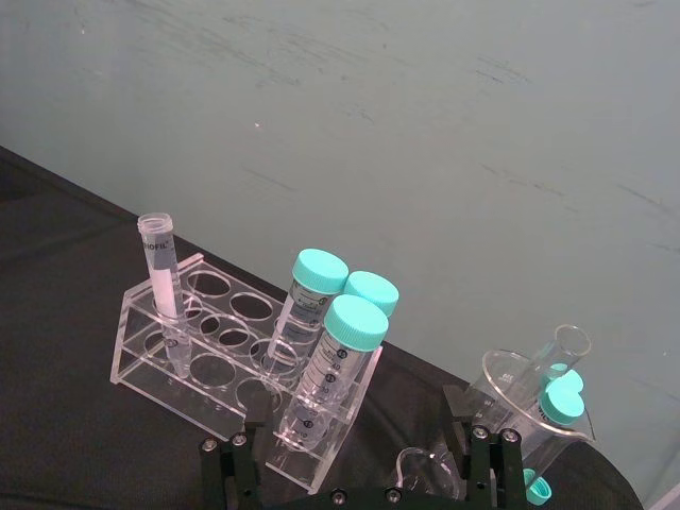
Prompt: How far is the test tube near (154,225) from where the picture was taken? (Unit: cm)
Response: 23.6 cm

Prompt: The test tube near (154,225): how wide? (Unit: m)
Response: 0.015 m

